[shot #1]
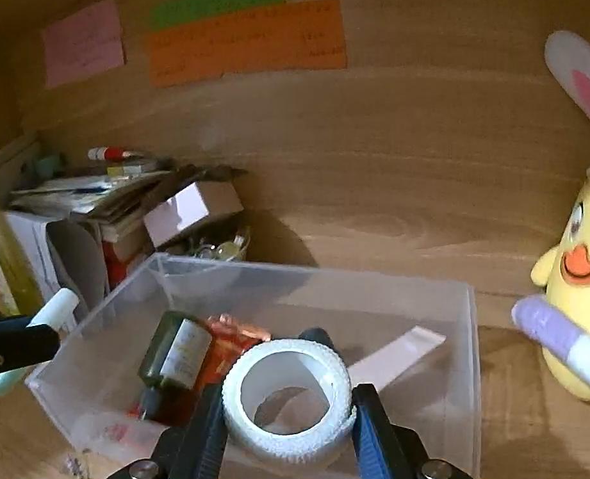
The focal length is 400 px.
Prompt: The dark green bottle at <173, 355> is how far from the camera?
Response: It's 24.8 centimetres away.

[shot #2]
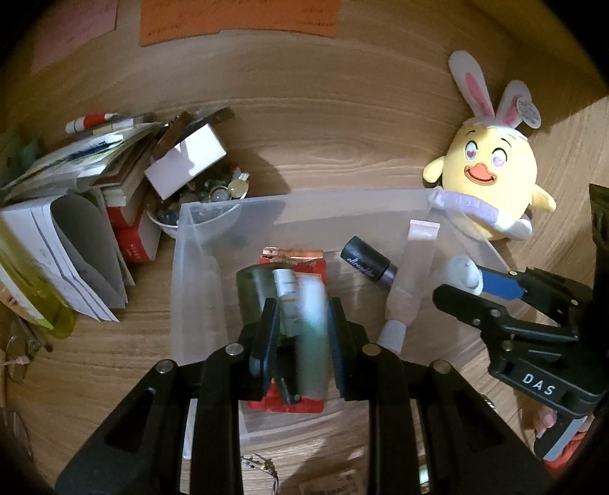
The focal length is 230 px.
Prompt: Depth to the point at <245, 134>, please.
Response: The camera is 24.1 centimetres from the point at <245, 134>.

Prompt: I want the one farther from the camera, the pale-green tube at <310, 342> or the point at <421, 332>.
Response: The point at <421, 332> lies farther out.

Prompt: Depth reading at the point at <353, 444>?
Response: Estimated at 12.0 centimetres.

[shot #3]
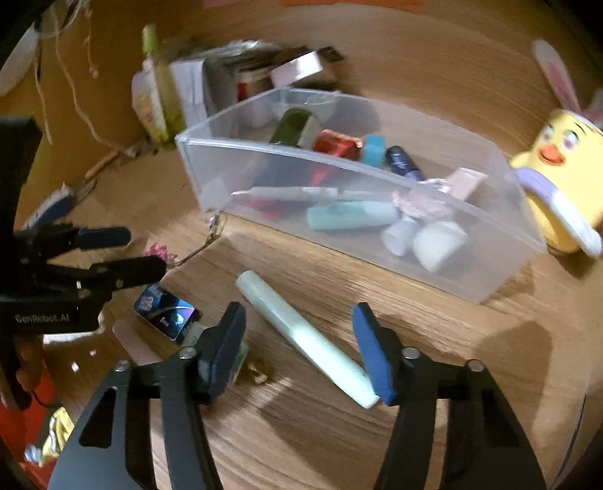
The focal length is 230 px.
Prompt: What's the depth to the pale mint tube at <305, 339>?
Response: 11.6 centimetres or so.

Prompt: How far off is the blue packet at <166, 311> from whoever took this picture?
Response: I'd estimate 13.2 centimetres.

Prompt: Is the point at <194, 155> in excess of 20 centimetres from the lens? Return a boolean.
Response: False

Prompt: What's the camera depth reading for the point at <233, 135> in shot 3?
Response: Roughly 19.5 centimetres from the viewpoint.

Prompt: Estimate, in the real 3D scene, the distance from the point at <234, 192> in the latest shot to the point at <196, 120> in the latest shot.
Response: Approximately 19.3 centimetres.

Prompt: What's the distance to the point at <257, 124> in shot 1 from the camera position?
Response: Close to 37.4 centimetres.

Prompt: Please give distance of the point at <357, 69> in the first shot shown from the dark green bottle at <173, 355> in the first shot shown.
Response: Just about 27.3 centimetres.

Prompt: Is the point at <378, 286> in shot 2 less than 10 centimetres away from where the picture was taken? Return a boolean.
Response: False

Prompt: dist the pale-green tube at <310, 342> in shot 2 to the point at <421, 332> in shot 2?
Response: Best guess: 12.8 centimetres.

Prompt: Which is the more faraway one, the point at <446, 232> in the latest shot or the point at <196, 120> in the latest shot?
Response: The point at <196, 120> in the latest shot is deeper.

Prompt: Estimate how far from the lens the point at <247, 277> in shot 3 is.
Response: Depth: 14.1 centimetres.

